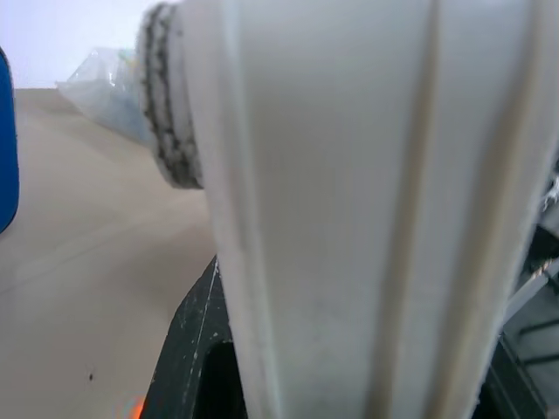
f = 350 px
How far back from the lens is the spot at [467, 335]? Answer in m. 0.061 meters
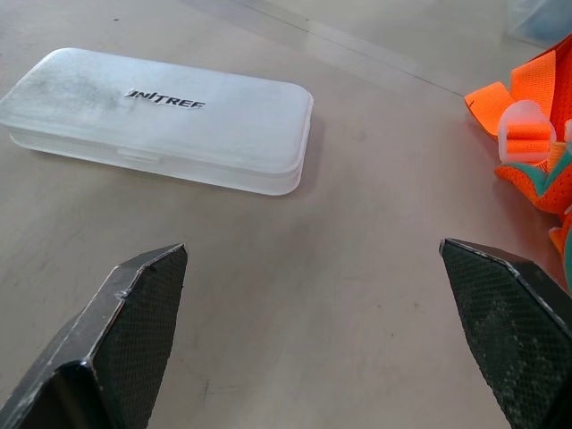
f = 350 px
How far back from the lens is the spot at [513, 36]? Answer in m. 0.305 meters
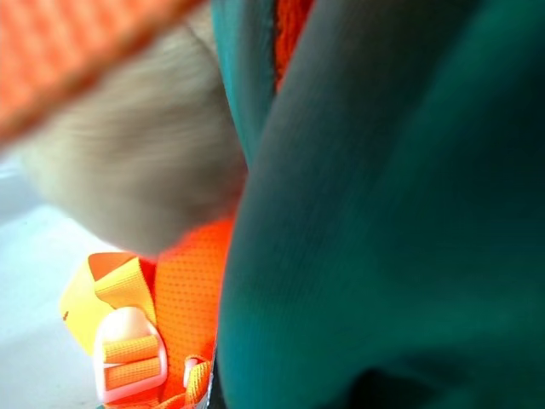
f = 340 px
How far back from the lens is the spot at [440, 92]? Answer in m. 0.045 meters
